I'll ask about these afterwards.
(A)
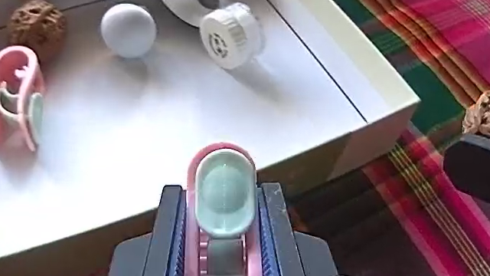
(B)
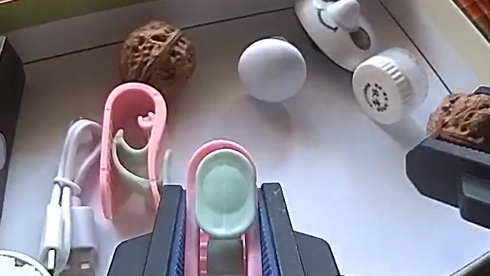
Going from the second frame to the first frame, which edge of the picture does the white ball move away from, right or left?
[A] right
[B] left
[A] right
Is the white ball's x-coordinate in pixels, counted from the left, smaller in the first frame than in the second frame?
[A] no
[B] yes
[B] yes
